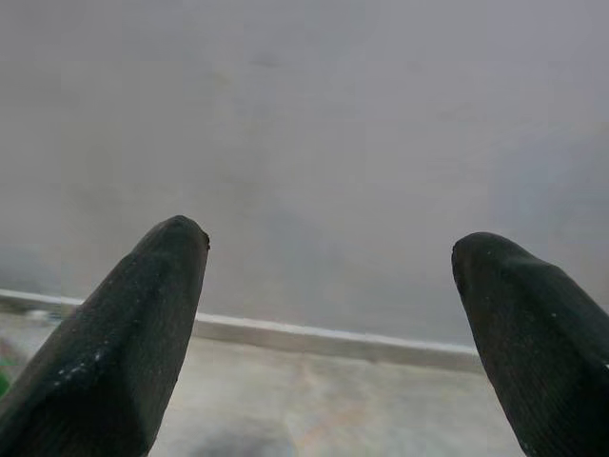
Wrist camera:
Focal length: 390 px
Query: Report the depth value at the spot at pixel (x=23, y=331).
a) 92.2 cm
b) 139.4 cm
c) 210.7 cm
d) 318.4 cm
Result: a) 92.2 cm
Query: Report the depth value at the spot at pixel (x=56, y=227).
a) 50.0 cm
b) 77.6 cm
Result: b) 77.6 cm
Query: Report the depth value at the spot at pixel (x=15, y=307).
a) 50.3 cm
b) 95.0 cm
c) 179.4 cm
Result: b) 95.0 cm
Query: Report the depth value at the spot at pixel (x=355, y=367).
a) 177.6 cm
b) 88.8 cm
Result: b) 88.8 cm
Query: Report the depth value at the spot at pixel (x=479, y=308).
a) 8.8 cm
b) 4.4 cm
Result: a) 8.8 cm
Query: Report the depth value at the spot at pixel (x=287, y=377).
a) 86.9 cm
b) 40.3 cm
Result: a) 86.9 cm
